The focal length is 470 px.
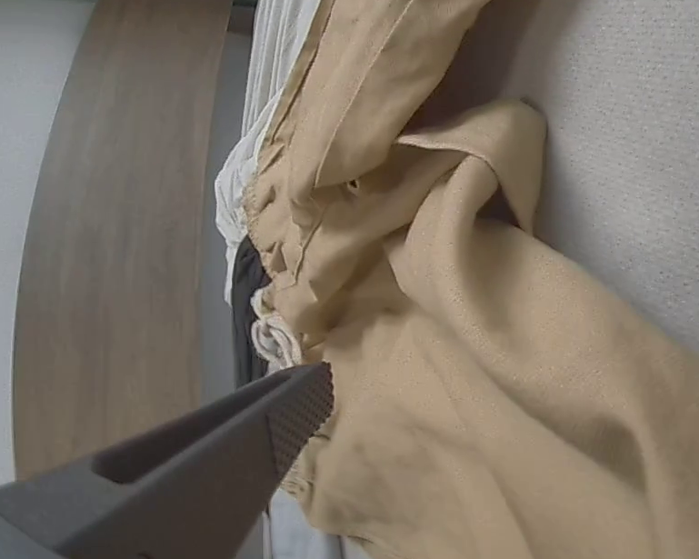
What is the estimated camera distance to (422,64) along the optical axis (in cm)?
12.2

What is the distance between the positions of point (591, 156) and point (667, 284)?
1.51 inches

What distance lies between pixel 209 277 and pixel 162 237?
0.441 feet

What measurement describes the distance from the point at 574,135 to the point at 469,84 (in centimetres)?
6.1

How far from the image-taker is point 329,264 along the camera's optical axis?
22.9 centimetres

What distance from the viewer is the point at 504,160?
0.11 meters

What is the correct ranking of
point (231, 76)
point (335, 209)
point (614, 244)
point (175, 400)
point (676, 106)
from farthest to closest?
point (231, 76) > point (175, 400) > point (335, 209) > point (614, 244) > point (676, 106)

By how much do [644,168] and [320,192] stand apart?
137mm

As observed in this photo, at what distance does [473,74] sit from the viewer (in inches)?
6.02

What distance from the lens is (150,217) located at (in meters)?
1.09

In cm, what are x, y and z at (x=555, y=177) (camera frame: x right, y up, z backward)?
(5.4, 2.6, -11.7)

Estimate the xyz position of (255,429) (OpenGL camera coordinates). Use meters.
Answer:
(-0.016, -0.025, -0.084)

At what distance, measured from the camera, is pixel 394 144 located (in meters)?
0.14

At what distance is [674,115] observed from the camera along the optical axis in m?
0.08

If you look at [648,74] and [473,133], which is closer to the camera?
[648,74]

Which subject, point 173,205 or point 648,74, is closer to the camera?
point 648,74

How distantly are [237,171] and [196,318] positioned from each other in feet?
1.69

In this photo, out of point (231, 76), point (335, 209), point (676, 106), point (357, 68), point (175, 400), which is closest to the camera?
point (676, 106)

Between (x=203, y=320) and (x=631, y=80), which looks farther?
(x=203, y=320)

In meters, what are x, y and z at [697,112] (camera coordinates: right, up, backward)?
(0.066, 0.030, -0.070)

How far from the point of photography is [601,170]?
0.10 metres

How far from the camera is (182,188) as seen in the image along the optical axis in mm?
1121

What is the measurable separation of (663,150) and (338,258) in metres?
0.15
